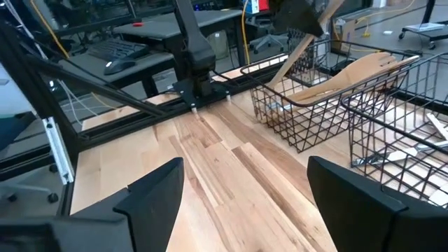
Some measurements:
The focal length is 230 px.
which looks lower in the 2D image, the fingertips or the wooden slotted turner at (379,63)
the fingertips
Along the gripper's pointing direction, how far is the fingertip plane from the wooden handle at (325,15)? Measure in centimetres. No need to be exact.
31 cm
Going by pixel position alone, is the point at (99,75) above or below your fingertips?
above
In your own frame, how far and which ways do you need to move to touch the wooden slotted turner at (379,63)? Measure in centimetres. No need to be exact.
28 cm right / 2 cm up / 35 cm forward
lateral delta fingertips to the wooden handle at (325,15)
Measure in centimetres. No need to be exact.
15 cm right
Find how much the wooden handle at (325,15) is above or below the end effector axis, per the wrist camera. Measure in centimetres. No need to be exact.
10 cm up
